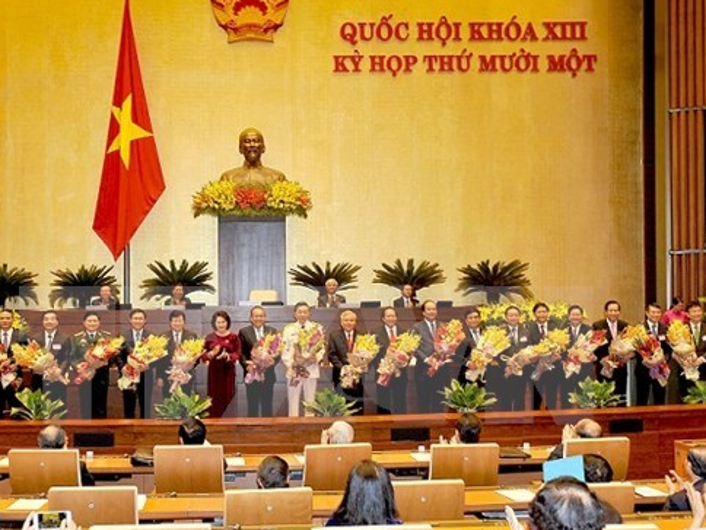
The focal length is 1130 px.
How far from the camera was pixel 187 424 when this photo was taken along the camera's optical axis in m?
6.83

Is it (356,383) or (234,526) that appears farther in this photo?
(356,383)

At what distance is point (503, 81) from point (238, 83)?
3.46 meters

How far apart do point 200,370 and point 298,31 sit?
213 inches

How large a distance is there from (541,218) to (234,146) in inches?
161

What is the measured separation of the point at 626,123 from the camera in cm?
1498

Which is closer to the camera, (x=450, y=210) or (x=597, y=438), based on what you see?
(x=597, y=438)

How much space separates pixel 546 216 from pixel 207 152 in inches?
175

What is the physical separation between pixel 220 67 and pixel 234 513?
10.2 metres

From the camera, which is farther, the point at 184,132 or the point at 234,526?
the point at 184,132

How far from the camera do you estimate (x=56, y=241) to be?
14.2 meters

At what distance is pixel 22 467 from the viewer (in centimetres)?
631

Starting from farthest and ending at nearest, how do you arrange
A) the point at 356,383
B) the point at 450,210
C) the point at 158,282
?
the point at 450,210
the point at 158,282
the point at 356,383

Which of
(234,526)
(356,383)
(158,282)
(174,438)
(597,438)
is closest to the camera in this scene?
(234,526)

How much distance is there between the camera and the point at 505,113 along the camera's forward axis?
14.8 m

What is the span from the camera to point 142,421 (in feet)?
27.7

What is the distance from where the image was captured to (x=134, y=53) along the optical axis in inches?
529

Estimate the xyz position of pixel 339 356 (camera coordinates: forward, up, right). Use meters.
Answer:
(10.33, -0.84, -0.13)

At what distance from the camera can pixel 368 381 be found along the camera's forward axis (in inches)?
425

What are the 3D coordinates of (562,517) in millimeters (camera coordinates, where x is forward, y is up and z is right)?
(3037, -670, 555)

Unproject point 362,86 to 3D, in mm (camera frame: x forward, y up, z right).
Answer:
(14706, 2312, 123)

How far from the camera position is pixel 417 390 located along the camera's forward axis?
35.0ft

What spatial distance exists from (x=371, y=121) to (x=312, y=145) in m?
0.82
